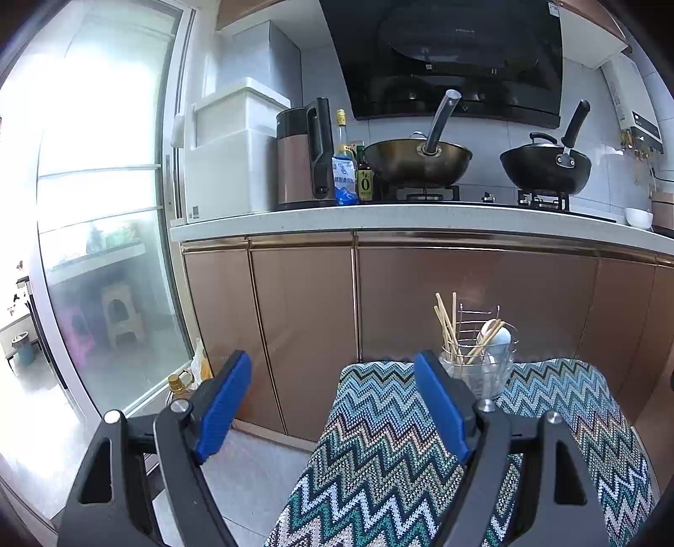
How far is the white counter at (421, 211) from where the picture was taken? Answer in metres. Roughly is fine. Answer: Approximately 0.45 metres.
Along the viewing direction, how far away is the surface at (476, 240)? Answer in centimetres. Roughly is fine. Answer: I'd estimate 44 centimetres.
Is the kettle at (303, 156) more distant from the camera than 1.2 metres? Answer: No.
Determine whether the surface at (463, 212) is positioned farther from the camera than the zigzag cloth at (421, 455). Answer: Yes.
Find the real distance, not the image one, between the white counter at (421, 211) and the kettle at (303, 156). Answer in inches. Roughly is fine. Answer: Around 12 inches, point to point.
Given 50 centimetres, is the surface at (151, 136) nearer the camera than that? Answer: No.
